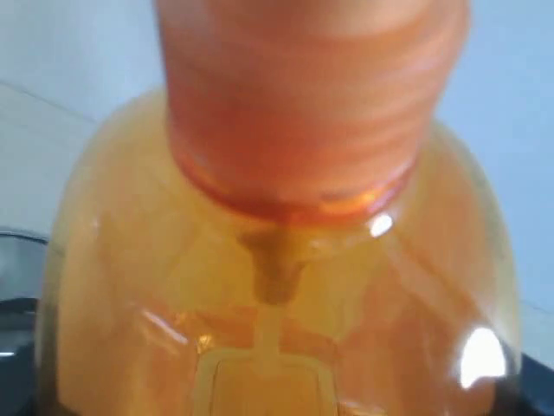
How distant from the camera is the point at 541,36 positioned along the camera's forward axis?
1.041 ft

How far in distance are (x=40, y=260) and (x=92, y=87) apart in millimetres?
246

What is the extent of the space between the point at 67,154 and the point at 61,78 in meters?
0.09

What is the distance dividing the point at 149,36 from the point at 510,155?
0.36m

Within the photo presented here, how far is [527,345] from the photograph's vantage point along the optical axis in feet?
1.67

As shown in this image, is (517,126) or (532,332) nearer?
(517,126)

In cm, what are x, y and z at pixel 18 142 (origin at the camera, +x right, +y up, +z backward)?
(-27.5, 4.9, -45.9)

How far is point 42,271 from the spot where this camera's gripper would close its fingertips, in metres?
0.24

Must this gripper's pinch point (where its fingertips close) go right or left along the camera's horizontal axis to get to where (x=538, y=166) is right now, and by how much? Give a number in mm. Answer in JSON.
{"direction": "right", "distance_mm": 248}

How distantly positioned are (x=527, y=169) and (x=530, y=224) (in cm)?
8.0

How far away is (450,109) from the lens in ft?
1.24

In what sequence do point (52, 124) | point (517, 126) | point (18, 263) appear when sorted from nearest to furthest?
point (18, 263) < point (517, 126) < point (52, 124)

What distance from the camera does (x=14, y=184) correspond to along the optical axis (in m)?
0.42

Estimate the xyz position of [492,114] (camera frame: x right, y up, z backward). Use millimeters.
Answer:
(187, 64, -373)

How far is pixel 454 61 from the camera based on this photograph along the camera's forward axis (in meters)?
0.34

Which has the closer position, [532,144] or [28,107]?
[532,144]

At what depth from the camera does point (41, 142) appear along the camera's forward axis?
470mm

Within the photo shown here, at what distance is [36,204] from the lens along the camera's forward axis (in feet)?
1.36

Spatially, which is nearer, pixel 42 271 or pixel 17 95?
pixel 42 271

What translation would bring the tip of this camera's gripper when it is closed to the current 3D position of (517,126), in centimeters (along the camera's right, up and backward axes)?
(21.1, 8.6, -25.7)

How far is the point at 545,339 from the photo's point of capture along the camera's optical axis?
52.7cm

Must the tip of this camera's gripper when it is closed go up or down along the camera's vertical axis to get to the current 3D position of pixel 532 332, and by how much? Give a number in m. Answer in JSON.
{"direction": "down", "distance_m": 0.145}

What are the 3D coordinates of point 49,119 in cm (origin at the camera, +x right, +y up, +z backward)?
(-26.3, 8.0, -49.9)

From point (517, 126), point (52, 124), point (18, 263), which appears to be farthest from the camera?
point (52, 124)

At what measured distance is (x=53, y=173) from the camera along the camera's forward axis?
44.7cm

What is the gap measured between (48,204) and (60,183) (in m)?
0.03
